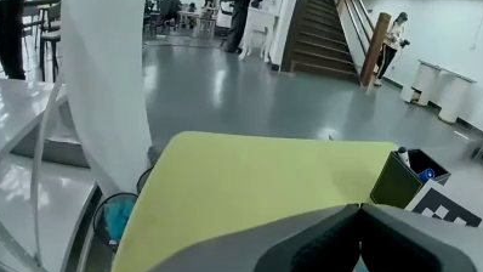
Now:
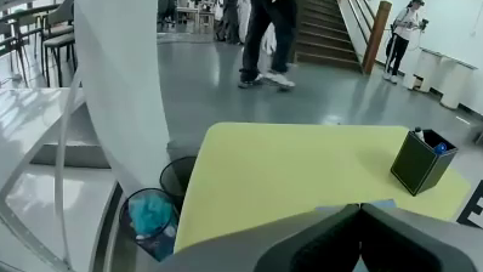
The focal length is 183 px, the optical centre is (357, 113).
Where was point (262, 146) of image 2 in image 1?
[226, 160]
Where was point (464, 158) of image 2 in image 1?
[460, 175]
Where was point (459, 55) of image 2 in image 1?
[458, 68]
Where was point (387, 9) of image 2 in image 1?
[386, 20]
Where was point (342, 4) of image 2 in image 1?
[343, 15]
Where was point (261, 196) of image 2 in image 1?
[212, 218]
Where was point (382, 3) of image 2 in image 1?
[382, 14]
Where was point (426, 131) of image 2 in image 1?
[412, 152]
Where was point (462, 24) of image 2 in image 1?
[462, 38]
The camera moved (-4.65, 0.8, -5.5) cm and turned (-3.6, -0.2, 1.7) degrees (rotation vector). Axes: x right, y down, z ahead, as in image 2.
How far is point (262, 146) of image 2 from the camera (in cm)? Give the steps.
Same point in image 1: (226, 160)
Lens distortion: too large to triangulate
Estimated depth: about 37.6 cm
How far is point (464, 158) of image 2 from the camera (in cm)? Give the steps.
Same point in image 1: (460, 175)
Lens distortion: too large to triangulate
Estimated depth: about 197.7 cm
